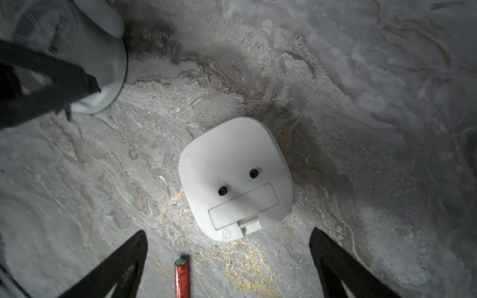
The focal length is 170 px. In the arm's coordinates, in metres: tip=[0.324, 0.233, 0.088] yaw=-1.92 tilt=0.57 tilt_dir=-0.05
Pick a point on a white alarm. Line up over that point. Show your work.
White alarm: at (233, 178)
Where the gripper would land: (241, 217)
Gap right in the picture ≈ -0.007 m
Gap up in the picture ≈ 0.028 m
Picture right, in the arm's axes = (cos(yaw), sin(yaw)) = (cos(-1.92), sin(-1.92)) = (-0.342, -0.940)
Picture up, in the arm's axes = (-sin(yaw), cos(yaw)) = (0.940, -0.342)
Move = gap right · picture right + gap up · picture up = -0.007 · (-0.342, -0.940) + 0.028 · (0.940, -0.342) = (0.029, -0.003) m
Target = tip + move = (0.324, 0.233) + (0.029, -0.003) = (0.353, 0.230) m
Distance to move = √(0.029² + (-0.003)²) = 0.029 m
Already lined up (within 0.02 m)? 0.029 ≥ 0.02, so no
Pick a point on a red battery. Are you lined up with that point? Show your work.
Red battery: at (181, 276)
Where the gripper would land: (241, 217)
Gap right in the picture ≈ -0.067 m
Gap up in the picture ≈ -0.071 m
Picture right, in the arm's axes = (cos(yaw), sin(yaw)) = (cos(-1.92), sin(-1.92)) = (-0.342, -0.940)
Picture up, in the arm's axes = (-sin(yaw), cos(yaw)) = (0.940, -0.342)
Move = gap right · picture right + gap up · picture up = -0.067 · (-0.342, -0.940) + (-0.071) · (0.940, -0.342) = (-0.044, 0.087) m
Target = tip + move = (0.324, 0.233) + (-0.044, 0.087) = (0.280, 0.320) m
Distance to move = √((-0.044)² + 0.087²) = 0.097 m
Lined up (within 0.02 m)? 0.097 ≥ 0.02, so no
